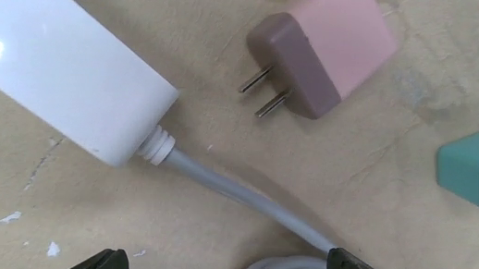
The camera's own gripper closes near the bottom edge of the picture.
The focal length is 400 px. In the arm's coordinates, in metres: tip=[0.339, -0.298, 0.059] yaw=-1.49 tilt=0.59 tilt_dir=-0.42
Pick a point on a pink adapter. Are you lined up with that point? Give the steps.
Pink adapter: at (320, 43)
Going straight down, the gripper lands at: (201, 216)
Gap right in the picture ≈ 0.040 m
Gap up in the picture ≈ 0.076 m
Picture right, in the arm's axes = (cos(yaw), sin(yaw)) = (cos(-1.49), sin(-1.49)) = (0.081, -0.997)
Picture up, in the arm's axes = (-sin(yaw), cos(yaw)) = (0.997, 0.081)
Move = gap right × picture right + gap up × picture up = 0.040 × (0.081, -0.997) + 0.076 × (0.997, 0.081) = (0.079, -0.034) m
New position = tip + move = (0.339, -0.298) + (0.079, -0.034) = (0.418, -0.332) m
Length of the move = √(0.079² + (-0.034)²) = 0.086 m
Lined up (within 0.02 m)? 0.086 ≥ 0.02, so no
